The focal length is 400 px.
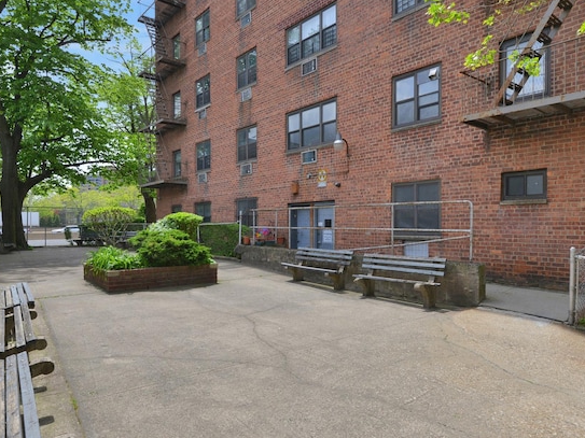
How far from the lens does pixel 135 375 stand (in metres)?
4.00

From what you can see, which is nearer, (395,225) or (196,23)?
(395,225)

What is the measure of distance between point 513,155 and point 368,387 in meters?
7.66

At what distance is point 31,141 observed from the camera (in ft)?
60.2

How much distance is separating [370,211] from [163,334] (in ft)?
26.8

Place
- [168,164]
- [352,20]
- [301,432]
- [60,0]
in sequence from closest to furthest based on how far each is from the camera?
1. [301,432]
2. [352,20]
3. [60,0]
4. [168,164]

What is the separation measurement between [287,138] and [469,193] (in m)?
7.68

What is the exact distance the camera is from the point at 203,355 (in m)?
4.56

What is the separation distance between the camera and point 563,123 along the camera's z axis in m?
8.43

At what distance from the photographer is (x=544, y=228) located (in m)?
8.66

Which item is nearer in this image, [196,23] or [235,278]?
[235,278]

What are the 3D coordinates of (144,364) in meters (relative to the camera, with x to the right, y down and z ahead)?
(-1.59, 1.56, 4.29)

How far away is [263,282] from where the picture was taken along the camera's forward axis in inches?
386

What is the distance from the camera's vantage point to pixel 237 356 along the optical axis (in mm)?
4535

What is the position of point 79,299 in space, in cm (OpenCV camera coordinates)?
(-400, 152, 750)

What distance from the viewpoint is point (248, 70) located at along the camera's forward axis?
57.8 feet

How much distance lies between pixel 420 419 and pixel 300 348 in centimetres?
198

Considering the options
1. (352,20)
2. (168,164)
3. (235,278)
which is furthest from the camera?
(168,164)

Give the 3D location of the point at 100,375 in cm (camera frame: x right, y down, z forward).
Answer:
(-192, 156, 399)

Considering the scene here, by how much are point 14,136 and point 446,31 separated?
20402mm

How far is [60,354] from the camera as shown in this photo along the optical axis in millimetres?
4568

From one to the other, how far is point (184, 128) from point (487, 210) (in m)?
17.0
